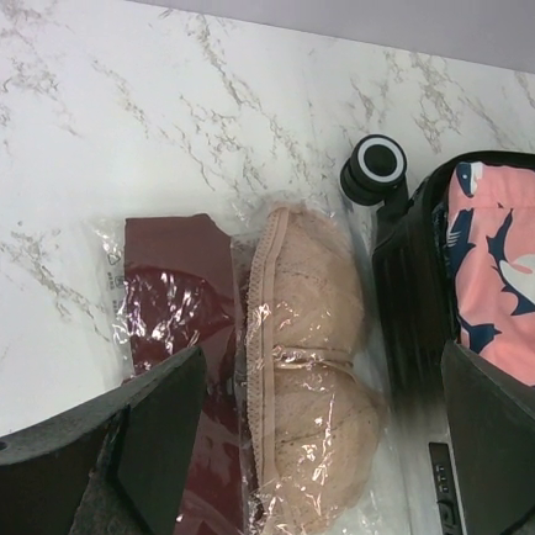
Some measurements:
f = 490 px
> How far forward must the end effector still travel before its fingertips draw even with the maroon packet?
The maroon packet: 18.1 cm.
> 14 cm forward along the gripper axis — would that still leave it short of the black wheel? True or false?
True.
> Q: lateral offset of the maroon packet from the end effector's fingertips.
11.4 cm left, more or less.
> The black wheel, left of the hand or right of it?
Right for the black wheel.
